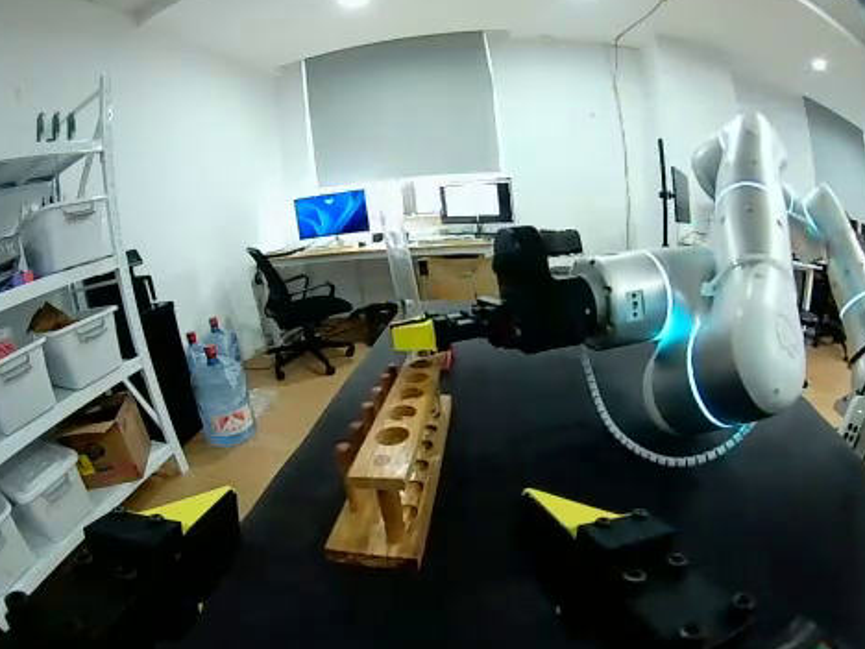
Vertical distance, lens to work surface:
22.3cm.
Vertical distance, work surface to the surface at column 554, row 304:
13.6cm.
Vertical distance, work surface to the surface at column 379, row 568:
0.0cm.
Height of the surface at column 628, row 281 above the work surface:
15.5cm.
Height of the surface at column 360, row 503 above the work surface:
1.6cm.
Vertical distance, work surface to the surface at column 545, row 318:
12.5cm.
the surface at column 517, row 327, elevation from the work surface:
11.8cm.
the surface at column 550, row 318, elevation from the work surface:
12.5cm.
